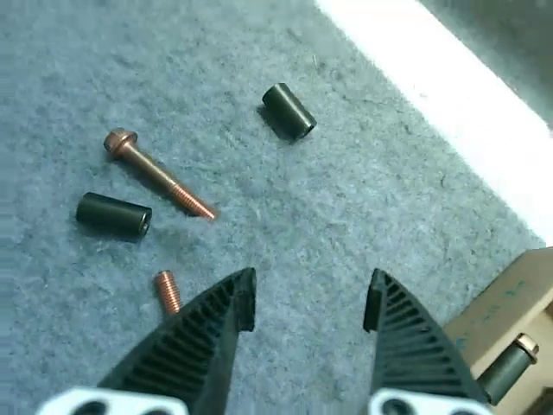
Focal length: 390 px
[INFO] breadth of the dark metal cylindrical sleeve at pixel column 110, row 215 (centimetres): 1.8
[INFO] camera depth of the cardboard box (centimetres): 20.8
